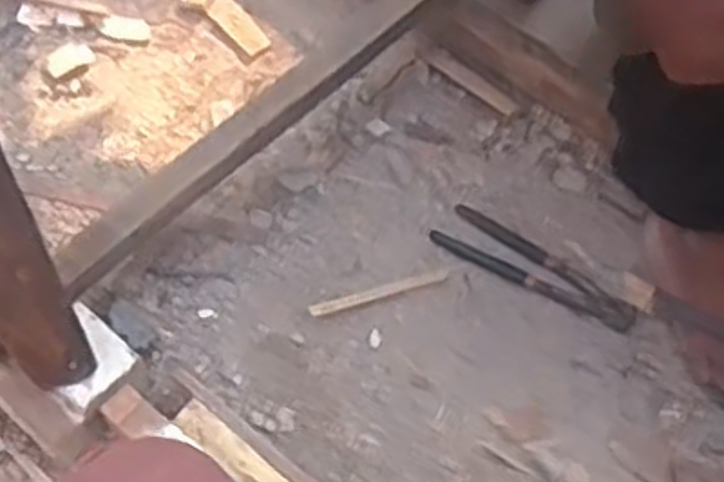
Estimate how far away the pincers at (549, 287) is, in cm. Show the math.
Edges: (435, 231), (626, 333)
Real size ≈ 22.4 cm
Apparent size = √((626 − 435)² + (333 − 231)²) = 217 px
Focal length ≈ 1020 px
Distance = focal length × real size / apparent size = 1020 × 22.4 / 217 = 105.3 cm
